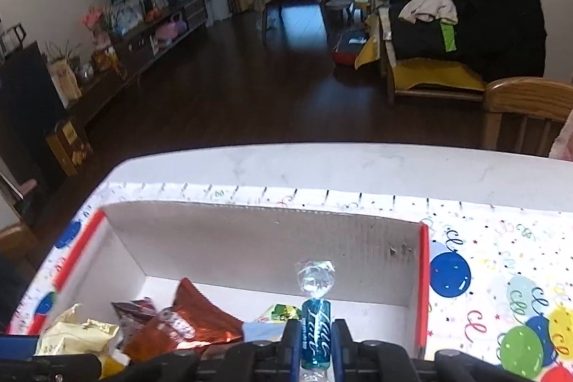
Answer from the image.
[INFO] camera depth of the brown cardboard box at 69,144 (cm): 177
